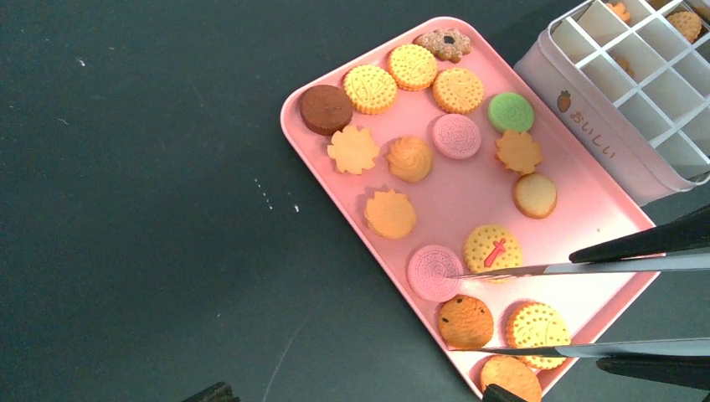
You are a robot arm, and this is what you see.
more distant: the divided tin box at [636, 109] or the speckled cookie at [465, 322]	The divided tin box
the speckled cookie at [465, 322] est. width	4 centimeters
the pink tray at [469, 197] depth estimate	31 centimeters
